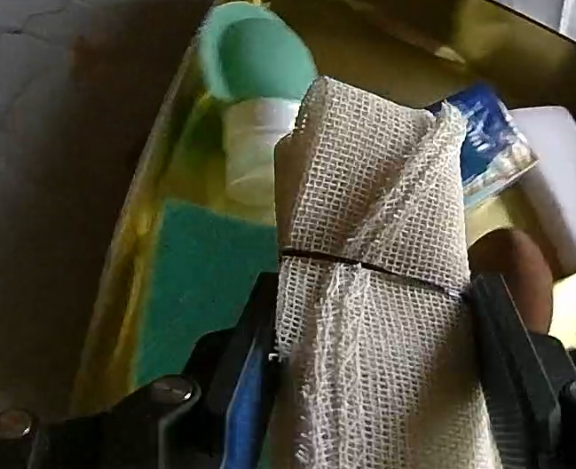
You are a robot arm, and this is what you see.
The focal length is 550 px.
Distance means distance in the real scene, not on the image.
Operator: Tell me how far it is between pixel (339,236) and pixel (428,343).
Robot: 3cm
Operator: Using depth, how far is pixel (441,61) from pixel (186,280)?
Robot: 22cm
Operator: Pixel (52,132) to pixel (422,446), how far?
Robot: 20cm
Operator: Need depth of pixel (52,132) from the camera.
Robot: 23cm
